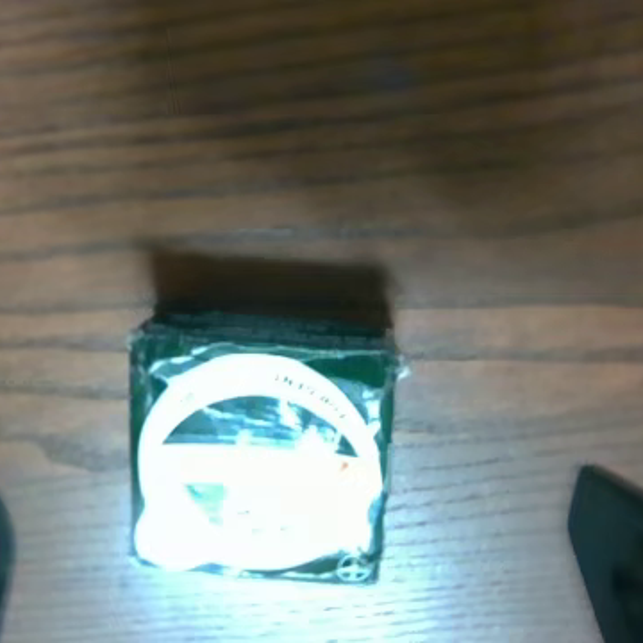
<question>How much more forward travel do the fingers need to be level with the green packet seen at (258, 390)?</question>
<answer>42 millimetres</answer>
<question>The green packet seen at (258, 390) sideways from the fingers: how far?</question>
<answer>Left by 4 millimetres</answer>
